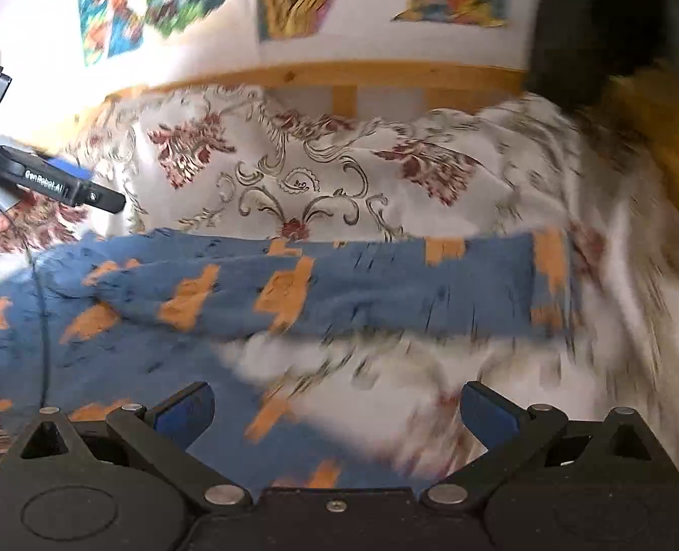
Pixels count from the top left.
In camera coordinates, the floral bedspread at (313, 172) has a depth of 20 in.
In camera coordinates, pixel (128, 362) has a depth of 12 in.
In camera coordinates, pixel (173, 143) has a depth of 21 in.
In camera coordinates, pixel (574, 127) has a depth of 16 in.
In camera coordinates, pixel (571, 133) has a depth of 16 in.
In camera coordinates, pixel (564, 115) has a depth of 17 in.
